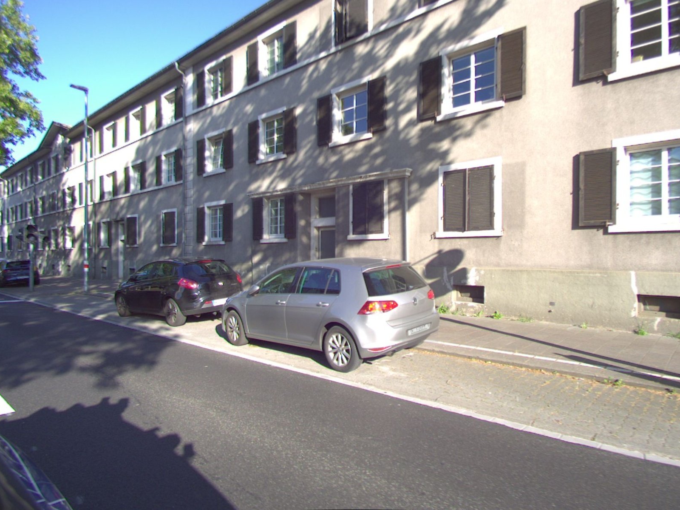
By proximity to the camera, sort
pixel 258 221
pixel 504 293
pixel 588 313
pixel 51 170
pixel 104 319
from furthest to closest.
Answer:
pixel 51 170
pixel 258 221
pixel 104 319
pixel 504 293
pixel 588 313

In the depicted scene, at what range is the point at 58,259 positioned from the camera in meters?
33.2

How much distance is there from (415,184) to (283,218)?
235 inches

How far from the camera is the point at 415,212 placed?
10.8 metres

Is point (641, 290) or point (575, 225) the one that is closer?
point (641, 290)

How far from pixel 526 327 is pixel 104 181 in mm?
26396

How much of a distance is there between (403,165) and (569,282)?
4.93 m

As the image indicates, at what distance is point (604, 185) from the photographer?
7.87m

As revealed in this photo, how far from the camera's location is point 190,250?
1894cm

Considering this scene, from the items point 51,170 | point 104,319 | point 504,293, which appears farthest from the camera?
point 51,170

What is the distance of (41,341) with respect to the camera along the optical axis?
8.10 meters

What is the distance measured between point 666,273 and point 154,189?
831 inches

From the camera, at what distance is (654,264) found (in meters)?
7.38

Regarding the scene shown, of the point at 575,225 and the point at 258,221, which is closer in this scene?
the point at 575,225

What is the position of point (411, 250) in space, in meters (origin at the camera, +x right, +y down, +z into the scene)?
(1.86, -0.12, 10.95)

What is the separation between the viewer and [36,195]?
3778cm

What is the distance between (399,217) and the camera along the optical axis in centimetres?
1107

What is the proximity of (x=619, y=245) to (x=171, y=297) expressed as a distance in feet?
30.6

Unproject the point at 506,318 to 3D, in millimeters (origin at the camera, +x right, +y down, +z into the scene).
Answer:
(3646, 1337, 9122)

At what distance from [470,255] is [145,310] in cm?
799

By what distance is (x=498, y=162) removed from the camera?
368 inches

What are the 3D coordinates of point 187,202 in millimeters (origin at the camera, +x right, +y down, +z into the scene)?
(-6755, -2258, 19131)

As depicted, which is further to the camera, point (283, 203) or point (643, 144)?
point (283, 203)
